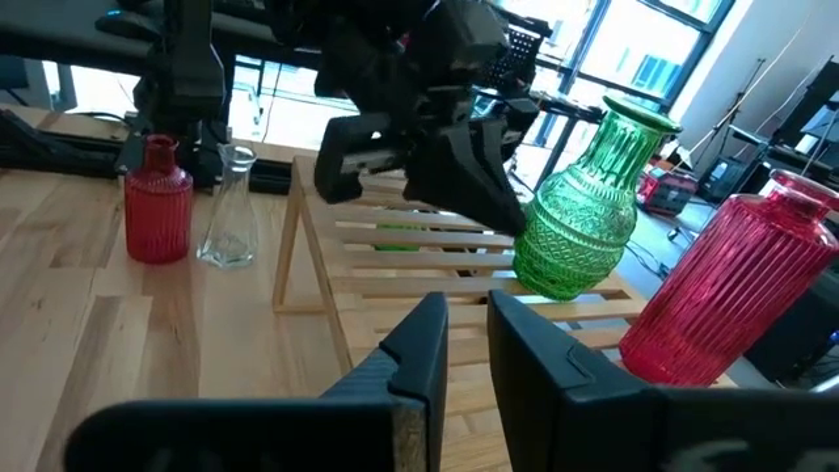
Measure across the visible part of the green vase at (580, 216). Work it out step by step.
Real size ~ 13.0 cm
Edges: (544, 295), (633, 103)
Size in pixels = sqrt((633 - 544)**2 + (295 - 103)**2) = 212 px
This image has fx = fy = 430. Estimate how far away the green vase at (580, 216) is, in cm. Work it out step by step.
Distance from the camera = focal length * real size / size in pixels = 430 * 13.0 / 212 = 26.4 cm
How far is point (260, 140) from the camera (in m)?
0.762
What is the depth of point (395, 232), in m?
0.309
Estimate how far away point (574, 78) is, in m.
3.939
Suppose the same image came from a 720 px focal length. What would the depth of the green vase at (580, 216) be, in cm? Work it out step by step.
Distance from the camera = focal length * real size / size in pixels = 720 * 13.0 / 212 = 44.2 cm
